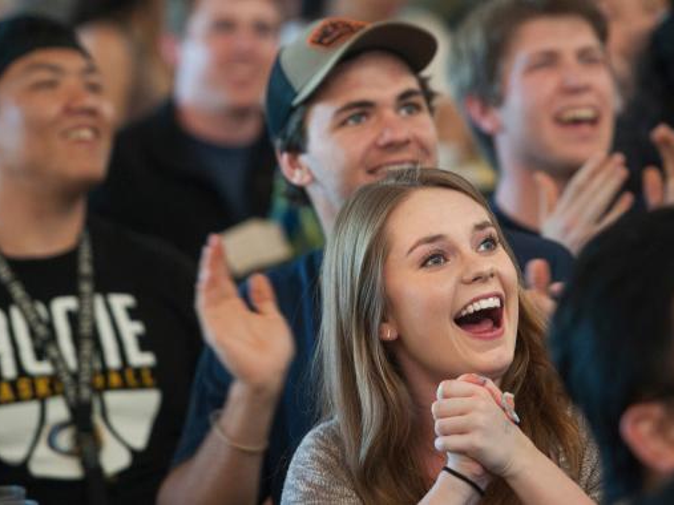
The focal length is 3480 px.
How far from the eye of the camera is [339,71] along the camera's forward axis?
7459 mm

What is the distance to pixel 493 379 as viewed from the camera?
5761 mm

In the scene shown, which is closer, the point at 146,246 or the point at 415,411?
the point at 415,411

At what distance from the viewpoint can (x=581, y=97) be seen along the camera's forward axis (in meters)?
8.33

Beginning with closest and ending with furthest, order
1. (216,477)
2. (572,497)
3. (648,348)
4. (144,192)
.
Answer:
1. (648,348)
2. (572,497)
3. (216,477)
4. (144,192)

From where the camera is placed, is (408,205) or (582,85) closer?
(408,205)

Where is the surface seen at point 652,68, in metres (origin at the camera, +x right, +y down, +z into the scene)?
(0.83, -0.49, 9.16)

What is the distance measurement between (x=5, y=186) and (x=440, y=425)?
3.34 metres

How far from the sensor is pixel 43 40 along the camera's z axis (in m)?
8.49

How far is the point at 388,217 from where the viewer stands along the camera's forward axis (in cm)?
583

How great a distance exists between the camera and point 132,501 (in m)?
7.71

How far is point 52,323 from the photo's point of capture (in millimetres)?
7871

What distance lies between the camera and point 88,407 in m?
7.66

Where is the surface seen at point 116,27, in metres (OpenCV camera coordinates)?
(-0.74, -0.75, 11.65)

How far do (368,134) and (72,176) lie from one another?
1.18 m

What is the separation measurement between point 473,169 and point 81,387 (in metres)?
3.49

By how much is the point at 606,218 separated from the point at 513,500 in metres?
2.43

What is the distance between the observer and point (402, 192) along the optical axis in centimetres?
590

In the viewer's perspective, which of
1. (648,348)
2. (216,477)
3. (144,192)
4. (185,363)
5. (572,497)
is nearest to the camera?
(648,348)

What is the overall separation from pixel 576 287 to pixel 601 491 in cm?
138

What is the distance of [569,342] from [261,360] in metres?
2.48

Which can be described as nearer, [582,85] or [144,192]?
[582,85]

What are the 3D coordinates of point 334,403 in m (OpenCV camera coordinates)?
(0.00, 0.25, 5.79)
